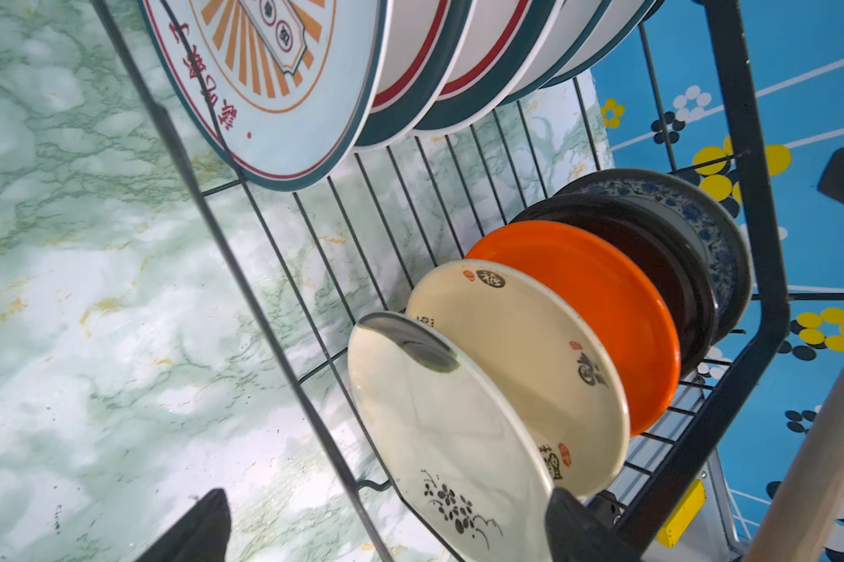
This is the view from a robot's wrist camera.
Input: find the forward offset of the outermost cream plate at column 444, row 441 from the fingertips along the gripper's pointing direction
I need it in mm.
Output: 80mm forward.
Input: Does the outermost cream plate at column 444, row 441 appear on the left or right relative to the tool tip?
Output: right
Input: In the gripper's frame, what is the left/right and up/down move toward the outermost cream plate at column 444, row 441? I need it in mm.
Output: 34mm right, 61mm down.
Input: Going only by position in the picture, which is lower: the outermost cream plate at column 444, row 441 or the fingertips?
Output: The fingertips.
